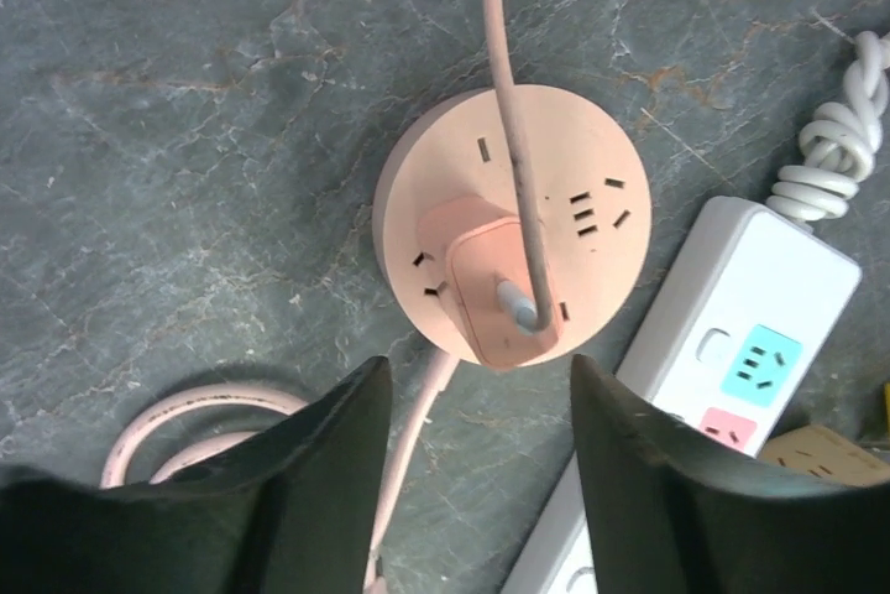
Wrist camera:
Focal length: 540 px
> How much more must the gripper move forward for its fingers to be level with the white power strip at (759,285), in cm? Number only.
6.6
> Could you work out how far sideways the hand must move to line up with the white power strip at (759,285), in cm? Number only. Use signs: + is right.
11.8
